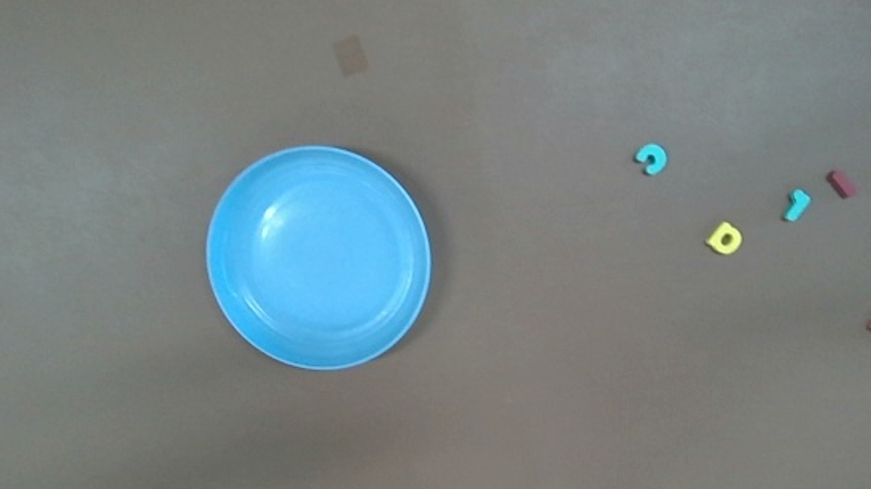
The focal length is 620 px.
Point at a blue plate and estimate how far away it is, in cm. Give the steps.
Location: (319, 244)
Opposite edges: (207, 258), (429, 258)
Size in pixels = 429 - 207 = 222 px
Physical size: about 19.7 cm
Distance from the camera = focal length * physical size / size in pixels = 620 * 19.7 / 222 = 55.0 cm
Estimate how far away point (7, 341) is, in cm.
59.0
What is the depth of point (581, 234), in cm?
56.4
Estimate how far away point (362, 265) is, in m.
0.56
